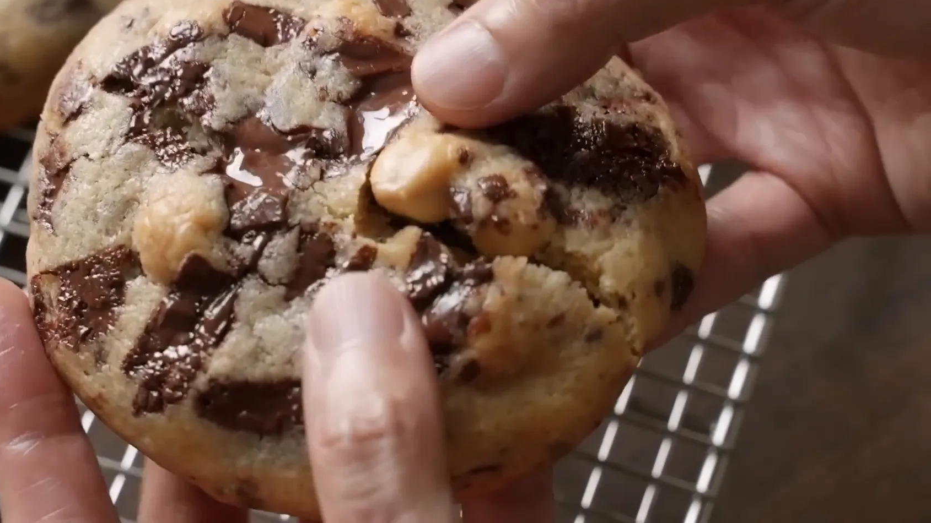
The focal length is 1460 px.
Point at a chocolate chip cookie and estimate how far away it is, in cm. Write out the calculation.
Position in the image: (329, 188)
Endpoints: (32, 183), (699, 262)
Size in pixels = sqrt((699 - 32)^2 + (262 - 183)^2) = 672 px
Actual size: about 10.5 cm
Distance from the camera = focal length * actual size / size in pixels = 1460 * 10.5 / 672 = 22.8 cm
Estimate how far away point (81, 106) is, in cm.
24.1
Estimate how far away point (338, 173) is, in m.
0.227
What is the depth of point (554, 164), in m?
0.228
